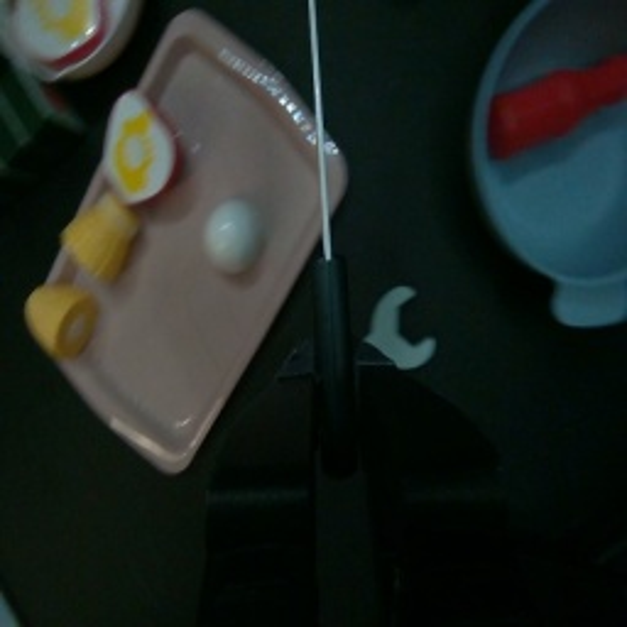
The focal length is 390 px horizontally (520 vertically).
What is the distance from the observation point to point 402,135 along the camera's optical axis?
298 mm

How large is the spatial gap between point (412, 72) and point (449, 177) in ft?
0.221

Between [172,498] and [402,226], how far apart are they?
0.926 feet

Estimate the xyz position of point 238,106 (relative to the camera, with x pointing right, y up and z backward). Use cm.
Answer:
(-6.6, 13.3, -33.2)

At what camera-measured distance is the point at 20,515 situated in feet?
1.252

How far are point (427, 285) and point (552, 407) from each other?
11.7 centimetres

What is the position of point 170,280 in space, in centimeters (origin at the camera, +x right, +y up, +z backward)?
(-13.1, 2.1, -34.6)

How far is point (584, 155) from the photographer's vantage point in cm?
27.1

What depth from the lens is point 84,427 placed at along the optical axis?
1.226 feet

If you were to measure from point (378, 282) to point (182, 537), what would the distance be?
259 mm

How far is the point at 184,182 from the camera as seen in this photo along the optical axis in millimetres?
340

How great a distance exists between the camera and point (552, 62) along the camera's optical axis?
10.43 inches

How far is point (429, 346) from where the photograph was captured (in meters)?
0.301

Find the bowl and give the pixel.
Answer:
(569, 184)

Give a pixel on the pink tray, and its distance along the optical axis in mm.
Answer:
[209,295], 343 mm

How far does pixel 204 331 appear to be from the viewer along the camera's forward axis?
1.132ft
